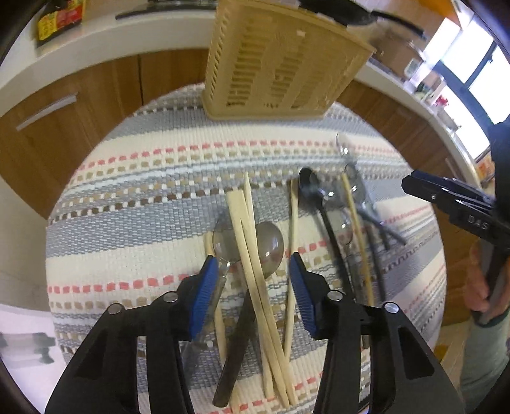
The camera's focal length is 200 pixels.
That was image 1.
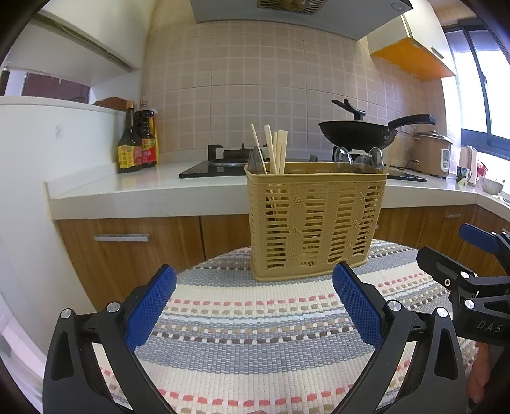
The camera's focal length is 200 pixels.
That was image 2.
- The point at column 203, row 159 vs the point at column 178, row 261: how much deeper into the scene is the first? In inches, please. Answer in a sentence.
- How much farther the point at column 203, row 159 is than the point at column 178, row 261 from the camera: 19.5 inches.
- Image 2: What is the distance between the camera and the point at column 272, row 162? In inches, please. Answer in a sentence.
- The point at column 272, row 162 is at a depth of 10.0 inches.
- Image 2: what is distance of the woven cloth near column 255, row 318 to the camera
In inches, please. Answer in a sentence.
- The camera is separated from the woven cloth near column 255, row 318 by 7.7 inches.
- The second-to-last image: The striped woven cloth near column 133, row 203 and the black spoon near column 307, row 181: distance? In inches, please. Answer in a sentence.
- The black spoon near column 307, row 181 lies at a distance from the striped woven cloth near column 133, row 203 of about 6.4 inches.
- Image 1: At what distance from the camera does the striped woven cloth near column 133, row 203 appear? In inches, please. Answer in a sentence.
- The picture puts the striped woven cloth near column 133, row 203 at a depth of 5.8 inches.
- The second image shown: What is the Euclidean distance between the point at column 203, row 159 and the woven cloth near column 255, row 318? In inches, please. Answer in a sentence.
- The Euclidean distance from the point at column 203, row 159 to the woven cloth near column 255, row 318 measures 31.1 inches.
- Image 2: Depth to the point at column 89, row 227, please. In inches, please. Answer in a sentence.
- The z-distance from the camera to the point at column 89, row 227 is 12.1 inches.
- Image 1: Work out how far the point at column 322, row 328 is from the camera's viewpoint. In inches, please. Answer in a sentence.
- From the lens, the point at column 322, row 328 is about 2.5 inches away.
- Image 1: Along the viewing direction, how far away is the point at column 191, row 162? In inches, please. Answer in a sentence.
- The point at column 191, row 162 appears at a camera distance of 7.1 inches.
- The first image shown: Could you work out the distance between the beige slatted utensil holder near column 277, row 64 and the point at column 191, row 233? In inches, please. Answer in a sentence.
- Measured in 3D, the distance from the beige slatted utensil holder near column 277, row 64 to the point at column 191, row 233 is 7.1 inches.
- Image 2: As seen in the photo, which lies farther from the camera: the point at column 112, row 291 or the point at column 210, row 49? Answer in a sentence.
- Of the point at column 112, row 291 and the point at column 210, row 49, the more remote from the camera is the point at column 210, row 49.
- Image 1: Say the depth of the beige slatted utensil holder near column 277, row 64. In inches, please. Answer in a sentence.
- Judging by eye, the beige slatted utensil holder near column 277, row 64 is 6.1 inches from the camera.
